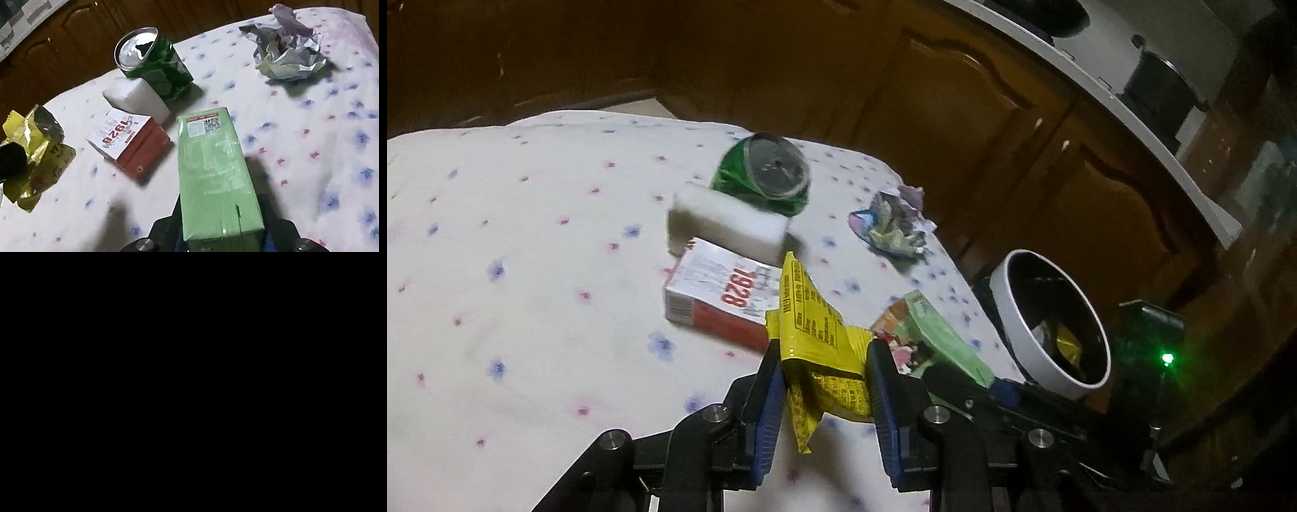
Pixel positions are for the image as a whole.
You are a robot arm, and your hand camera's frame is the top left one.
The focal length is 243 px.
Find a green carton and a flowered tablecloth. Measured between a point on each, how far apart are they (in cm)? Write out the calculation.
Green carton: at (216, 178), depth: about 11.0 cm
Flowered tablecloth: at (354, 150), depth: about 13.6 cm
Offset in the image plane: about 8.7 cm
Depth offset = 13.6 - 11.0 = 2.6 cm
Distance = sqrt(offset in the image plane^2 + depth offset^2) = sqrt(8.7^2 + 2.6^2) = 9.1 cm
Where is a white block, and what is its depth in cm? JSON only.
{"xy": [138, 100], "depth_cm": 21.1}
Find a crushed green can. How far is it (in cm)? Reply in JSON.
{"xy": [154, 65], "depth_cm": 21.4}
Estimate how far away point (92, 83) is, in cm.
44.1
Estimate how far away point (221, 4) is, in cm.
132.2
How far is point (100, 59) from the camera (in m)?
1.253
